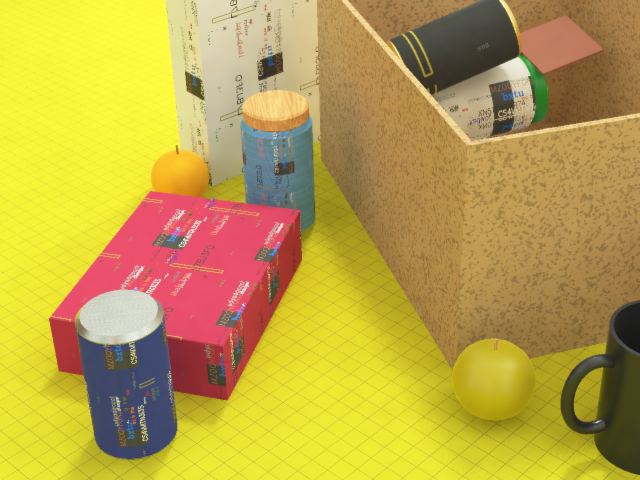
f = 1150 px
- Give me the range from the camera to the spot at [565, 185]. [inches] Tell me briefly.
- Close to 35.6 inches.
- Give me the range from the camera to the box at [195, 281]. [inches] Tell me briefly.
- Close to 39.3 inches.
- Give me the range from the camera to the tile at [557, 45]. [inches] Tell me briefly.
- Close to 47.2 inches.
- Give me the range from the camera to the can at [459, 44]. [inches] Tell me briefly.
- Close to 43.5 inches.
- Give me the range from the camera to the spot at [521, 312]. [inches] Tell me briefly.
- Close to 37.8 inches.
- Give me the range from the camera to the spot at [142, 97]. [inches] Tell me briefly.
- Close to 56.9 inches.
